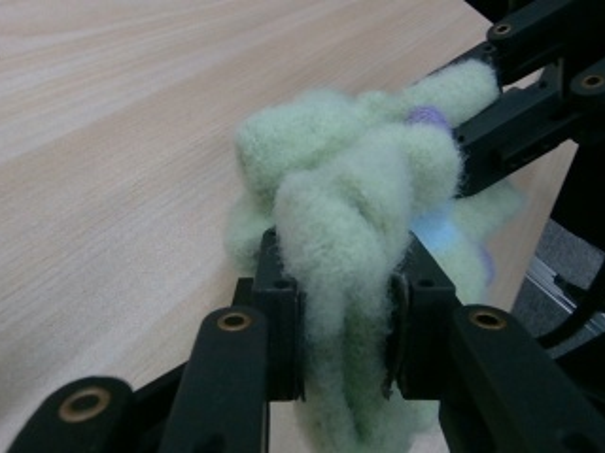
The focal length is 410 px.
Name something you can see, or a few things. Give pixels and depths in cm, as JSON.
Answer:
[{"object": "fleece", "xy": [346, 216], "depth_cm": 7.8}]

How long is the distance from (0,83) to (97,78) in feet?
0.12

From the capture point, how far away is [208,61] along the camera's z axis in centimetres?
21.0

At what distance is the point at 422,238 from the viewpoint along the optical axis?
0.316 ft

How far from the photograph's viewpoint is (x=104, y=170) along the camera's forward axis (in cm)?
15.9

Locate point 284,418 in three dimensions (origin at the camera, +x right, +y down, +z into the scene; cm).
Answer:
(-0.5, 5.9, 12.5)

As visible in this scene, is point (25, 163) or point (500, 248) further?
point (500, 248)

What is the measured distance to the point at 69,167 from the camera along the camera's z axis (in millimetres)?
154

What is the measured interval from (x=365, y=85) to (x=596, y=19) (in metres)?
0.13

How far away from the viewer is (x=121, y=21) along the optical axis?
202 millimetres

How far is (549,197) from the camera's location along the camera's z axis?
9.98 inches

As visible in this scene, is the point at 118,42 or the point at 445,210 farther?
the point at 118,42

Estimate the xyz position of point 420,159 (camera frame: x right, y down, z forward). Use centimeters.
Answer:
(2.5, -1.4, 8.7)

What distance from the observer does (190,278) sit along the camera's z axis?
0.15m

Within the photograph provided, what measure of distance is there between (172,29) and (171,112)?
0.06m

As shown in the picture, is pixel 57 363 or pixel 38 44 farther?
pixel 38 44

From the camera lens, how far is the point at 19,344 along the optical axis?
121 mm

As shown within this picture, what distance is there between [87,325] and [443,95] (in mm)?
131
